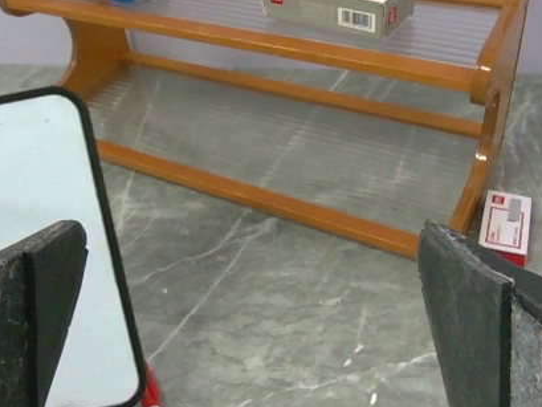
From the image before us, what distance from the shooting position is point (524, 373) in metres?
0.087

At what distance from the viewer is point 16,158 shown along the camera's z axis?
0.349m

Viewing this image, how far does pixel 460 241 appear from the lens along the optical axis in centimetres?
12.4

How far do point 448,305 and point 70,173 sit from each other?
281 mm

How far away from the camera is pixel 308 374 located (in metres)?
0.415

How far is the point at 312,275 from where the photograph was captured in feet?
1.569

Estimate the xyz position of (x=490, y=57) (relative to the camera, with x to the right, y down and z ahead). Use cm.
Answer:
(14.9, -9.9, 38.2)

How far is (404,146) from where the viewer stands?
1.918 ft

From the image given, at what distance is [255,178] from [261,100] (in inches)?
5.46

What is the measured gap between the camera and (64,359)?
37.0 cm

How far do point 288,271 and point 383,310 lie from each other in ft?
0.279

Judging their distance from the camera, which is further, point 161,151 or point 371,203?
point 161,151

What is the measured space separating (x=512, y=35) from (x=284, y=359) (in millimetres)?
293

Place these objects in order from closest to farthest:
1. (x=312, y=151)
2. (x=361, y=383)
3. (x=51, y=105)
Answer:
1. (x=51, y=105)
2. (x=361, y=383)
3. (x=312, y=151)

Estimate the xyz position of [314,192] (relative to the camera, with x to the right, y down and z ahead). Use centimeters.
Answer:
(4.2, -1.1, 54.8)

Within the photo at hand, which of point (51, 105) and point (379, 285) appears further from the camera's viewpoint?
point (379, 285)

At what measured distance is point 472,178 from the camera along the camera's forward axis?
478mm

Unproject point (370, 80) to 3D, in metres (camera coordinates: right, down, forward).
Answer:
(0.119, -0.148, 0.682)

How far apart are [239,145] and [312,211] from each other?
5.65 inches

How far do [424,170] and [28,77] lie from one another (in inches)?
21.65

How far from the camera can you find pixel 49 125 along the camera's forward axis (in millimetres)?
347

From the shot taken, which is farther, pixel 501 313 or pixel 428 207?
pixel 428 207

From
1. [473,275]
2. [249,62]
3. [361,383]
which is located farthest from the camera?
[249,62]
